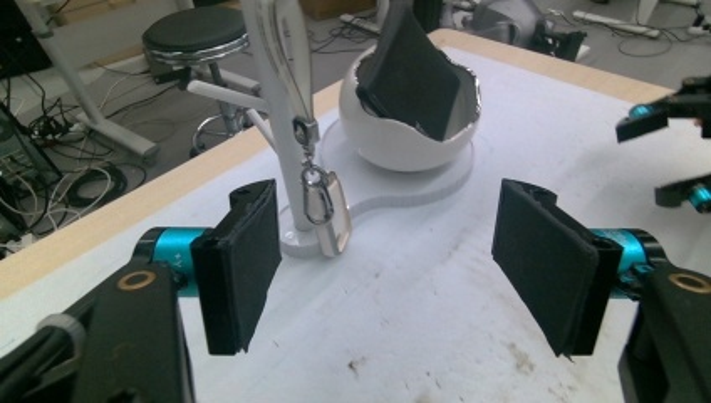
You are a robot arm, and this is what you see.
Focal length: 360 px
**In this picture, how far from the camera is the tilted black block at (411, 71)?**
12.3 inches

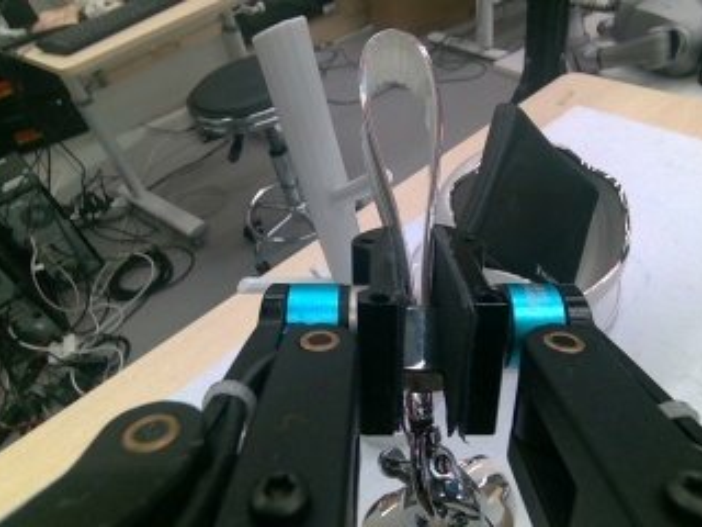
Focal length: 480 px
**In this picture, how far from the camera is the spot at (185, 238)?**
63.8 inches

